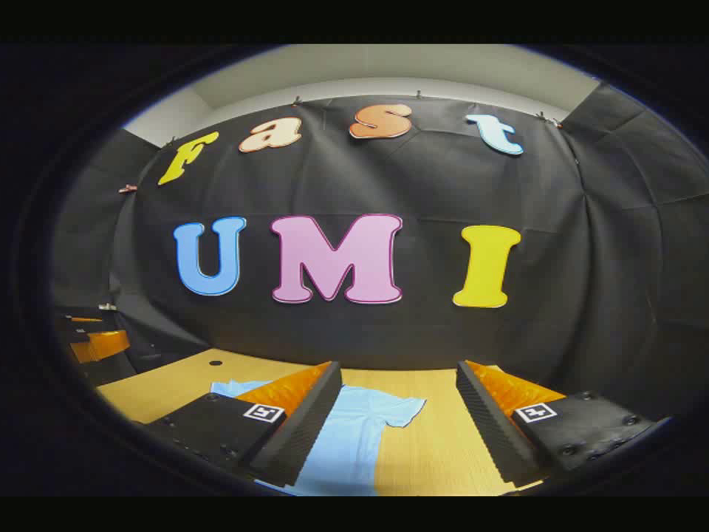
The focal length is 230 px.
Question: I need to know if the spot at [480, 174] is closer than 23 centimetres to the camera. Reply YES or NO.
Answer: NO

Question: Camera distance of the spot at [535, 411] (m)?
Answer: 0.045

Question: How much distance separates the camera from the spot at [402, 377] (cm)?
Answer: 64.1

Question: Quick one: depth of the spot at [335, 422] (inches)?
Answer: 15.5

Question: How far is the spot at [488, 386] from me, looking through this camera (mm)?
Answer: 86

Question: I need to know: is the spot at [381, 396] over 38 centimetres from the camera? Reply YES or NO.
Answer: YES

